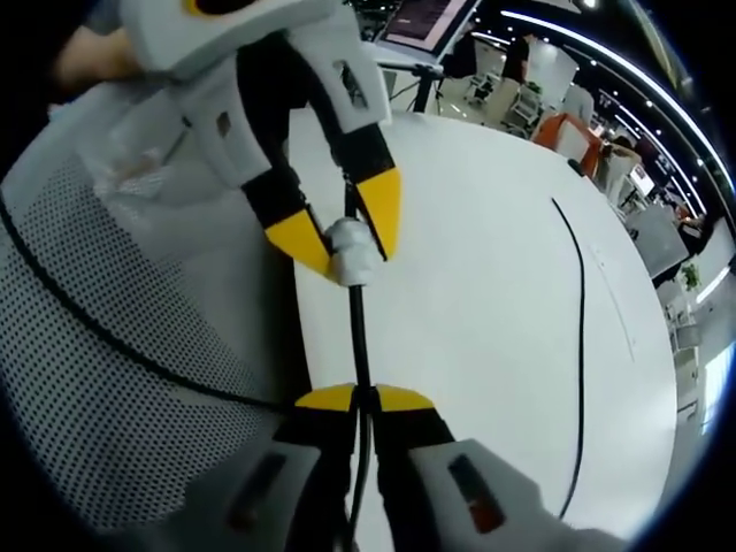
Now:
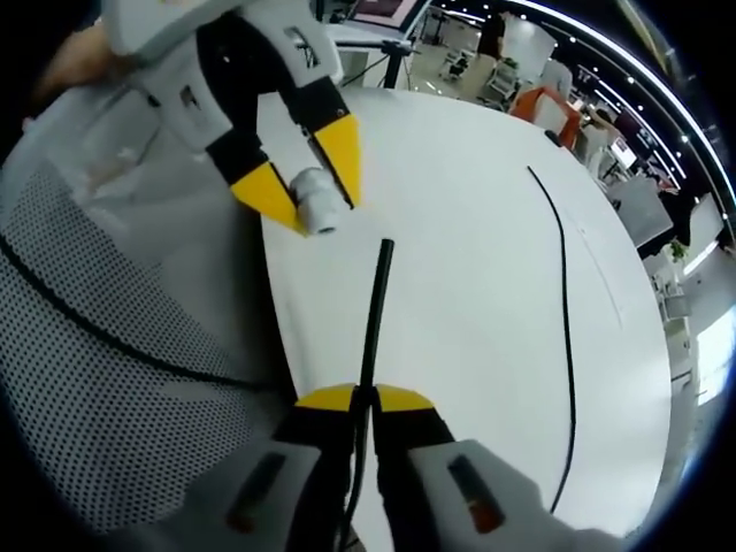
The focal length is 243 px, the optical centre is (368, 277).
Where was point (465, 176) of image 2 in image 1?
[491, 205]
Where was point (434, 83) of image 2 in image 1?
[459, 106]
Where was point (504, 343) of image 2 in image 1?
[521, 373]
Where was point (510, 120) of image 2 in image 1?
[534, 149]
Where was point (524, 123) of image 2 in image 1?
[548, 152]
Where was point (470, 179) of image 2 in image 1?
[497, 209]
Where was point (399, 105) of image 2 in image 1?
[430, 131]
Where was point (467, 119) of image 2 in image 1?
[494, 146]
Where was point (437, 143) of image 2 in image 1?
[466, 170]
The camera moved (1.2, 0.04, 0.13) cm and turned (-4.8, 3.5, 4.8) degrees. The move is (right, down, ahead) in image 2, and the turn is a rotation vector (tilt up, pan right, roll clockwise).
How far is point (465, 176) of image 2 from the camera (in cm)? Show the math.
Same point in image 1: (491, 205)
Lens distortion: too large to triangulate
Depth ≈ 33.8 cm
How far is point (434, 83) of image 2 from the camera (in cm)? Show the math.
Same point in image 1: (459, 106)
Lens distortion: too large to triangulate
Depth ≈ 278.8 cm
